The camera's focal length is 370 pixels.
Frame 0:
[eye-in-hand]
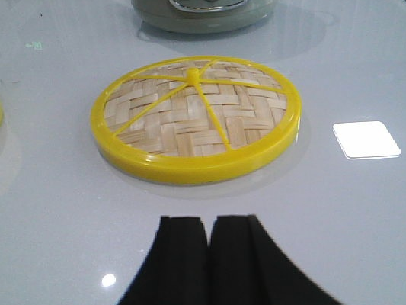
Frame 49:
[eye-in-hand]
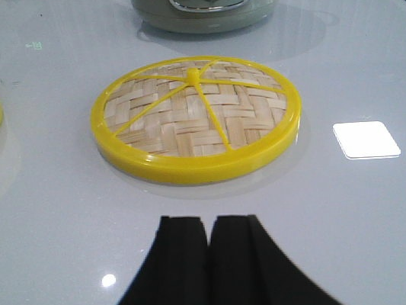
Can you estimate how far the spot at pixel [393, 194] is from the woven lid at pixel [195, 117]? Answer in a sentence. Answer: It's about 18.1 centimetres.
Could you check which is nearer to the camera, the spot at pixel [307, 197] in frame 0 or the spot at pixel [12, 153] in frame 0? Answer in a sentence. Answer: The spot at pixel [307, 197] in frame 0 sits closer.
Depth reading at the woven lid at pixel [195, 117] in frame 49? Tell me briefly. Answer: About 35.4 centimetres.
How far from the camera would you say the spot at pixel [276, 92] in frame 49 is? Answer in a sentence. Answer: That's 39.7 centimetres.
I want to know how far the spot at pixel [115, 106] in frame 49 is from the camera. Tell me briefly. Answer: About 39.2 centimetres from the camera.
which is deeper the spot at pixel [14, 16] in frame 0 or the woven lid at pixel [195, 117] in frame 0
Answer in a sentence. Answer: The farther one is the spot at pixel [14, 16] in frame 0.
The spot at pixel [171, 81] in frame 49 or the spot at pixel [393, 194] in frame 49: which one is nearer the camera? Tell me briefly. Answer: the spot at pixel [393, 194] in frame 49
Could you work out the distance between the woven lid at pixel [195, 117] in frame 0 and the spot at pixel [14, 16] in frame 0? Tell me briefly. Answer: Around 53.3 centimetres, point to point.
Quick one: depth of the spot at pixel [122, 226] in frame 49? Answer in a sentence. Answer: I'd say 29.9 centimetres.
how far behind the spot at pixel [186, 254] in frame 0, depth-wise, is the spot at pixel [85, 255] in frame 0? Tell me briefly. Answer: Estimated 18.9 centimetres.
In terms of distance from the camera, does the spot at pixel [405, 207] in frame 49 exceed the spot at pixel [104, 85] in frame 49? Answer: No
